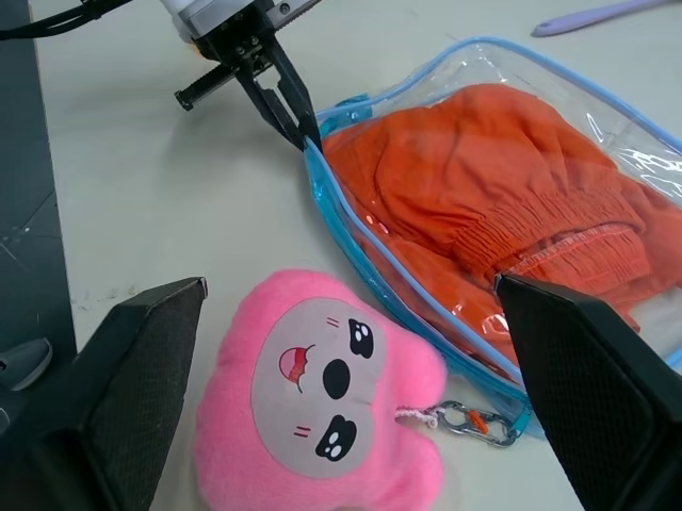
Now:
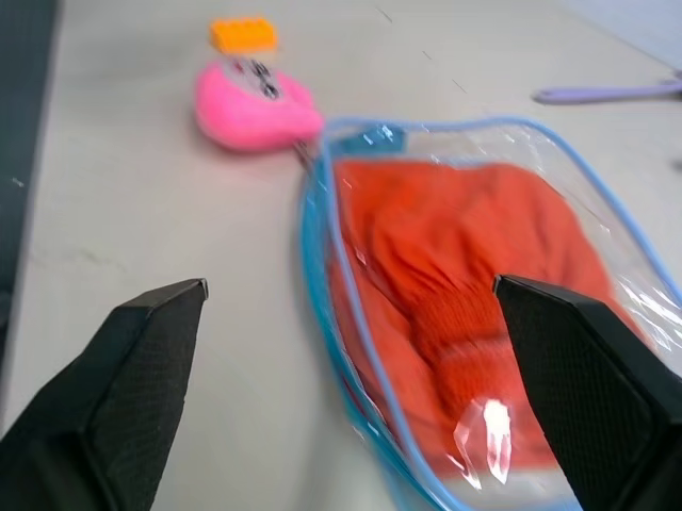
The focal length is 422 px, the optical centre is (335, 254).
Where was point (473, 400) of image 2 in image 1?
hidden
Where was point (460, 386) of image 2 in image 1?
hidden
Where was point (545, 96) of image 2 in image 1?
[543, 28]
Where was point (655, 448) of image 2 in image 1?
on the gripper
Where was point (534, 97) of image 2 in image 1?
[531, 32]
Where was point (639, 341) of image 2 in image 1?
on the gripper
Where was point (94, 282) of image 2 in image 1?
hidden
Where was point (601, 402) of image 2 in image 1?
on the gripper
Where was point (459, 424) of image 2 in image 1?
hidden
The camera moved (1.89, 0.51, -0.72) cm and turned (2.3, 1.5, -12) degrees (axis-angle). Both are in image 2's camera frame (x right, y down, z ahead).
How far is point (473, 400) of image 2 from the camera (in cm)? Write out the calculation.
Same point in image 1: hidden, so can't triangulate
Depth by eye ≈ 19.3 cm
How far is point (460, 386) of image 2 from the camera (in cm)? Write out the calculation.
Same point in image 1: hidden, so can't triangulate
Depth by eye ≈ 19.5 cm
